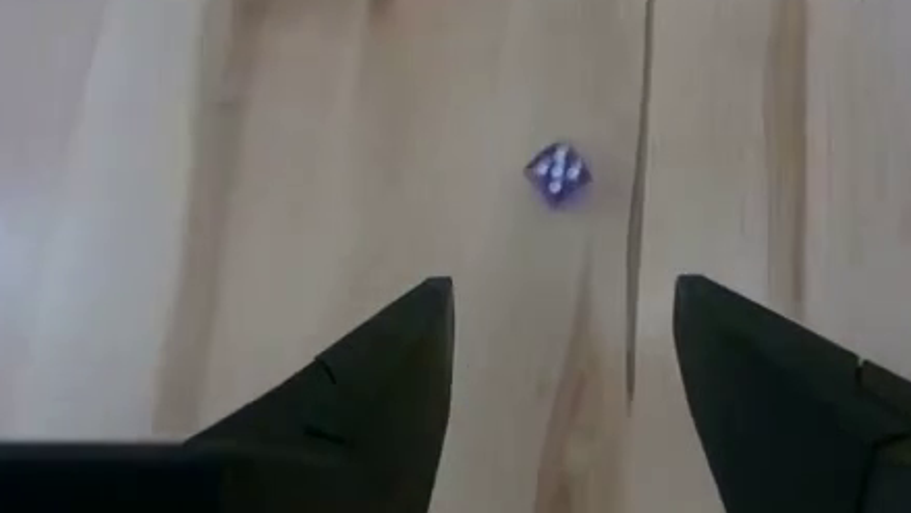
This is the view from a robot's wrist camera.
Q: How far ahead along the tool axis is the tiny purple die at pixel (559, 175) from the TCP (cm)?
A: That'd be 8.1 centimeters.
